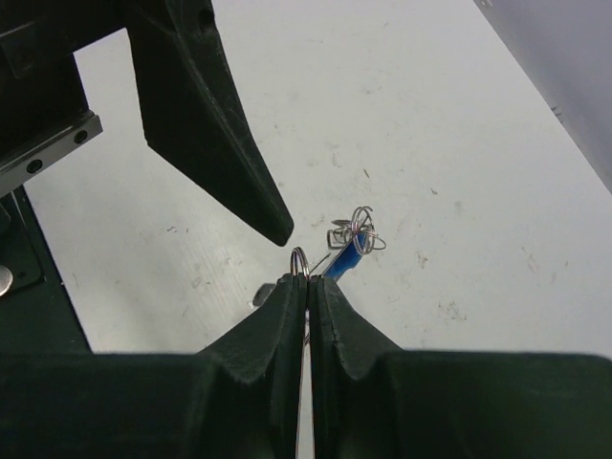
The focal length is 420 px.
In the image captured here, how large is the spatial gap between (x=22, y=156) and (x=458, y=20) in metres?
0.689

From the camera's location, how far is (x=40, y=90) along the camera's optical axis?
14.3cm

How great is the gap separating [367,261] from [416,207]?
0.102 metres

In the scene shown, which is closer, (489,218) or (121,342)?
(121,342)

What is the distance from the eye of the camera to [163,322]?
1.303 ft

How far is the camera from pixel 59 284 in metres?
0.387

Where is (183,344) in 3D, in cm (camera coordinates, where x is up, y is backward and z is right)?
(-10.9, -39.5, -11.6)

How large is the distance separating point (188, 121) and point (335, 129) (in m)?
0.394

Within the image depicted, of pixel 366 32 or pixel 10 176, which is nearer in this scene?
pixel 10 176

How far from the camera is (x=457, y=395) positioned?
0.033 meters

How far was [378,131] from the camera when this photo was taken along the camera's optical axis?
1.766 feet

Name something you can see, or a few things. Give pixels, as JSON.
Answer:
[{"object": "blue key", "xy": [347, 258]}]

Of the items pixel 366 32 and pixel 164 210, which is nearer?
pixel 164 210

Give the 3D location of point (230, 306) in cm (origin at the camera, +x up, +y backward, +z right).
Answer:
(-7.7, -41.8, -7.5)

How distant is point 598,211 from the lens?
593mm

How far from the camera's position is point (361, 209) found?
48.5 cm

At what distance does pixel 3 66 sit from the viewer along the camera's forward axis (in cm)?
12.1

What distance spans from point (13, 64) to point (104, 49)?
42.9 cm
